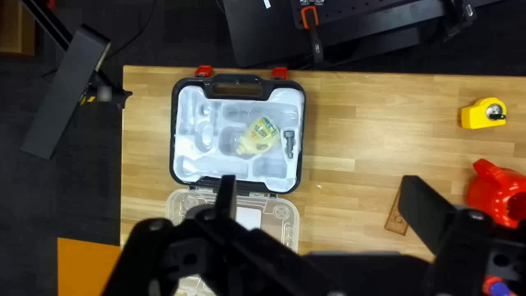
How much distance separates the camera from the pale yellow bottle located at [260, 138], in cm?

59.9 cm or so.

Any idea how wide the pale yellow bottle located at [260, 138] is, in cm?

6.1 cm or so.

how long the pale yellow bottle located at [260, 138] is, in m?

Roughly 0.087 m.

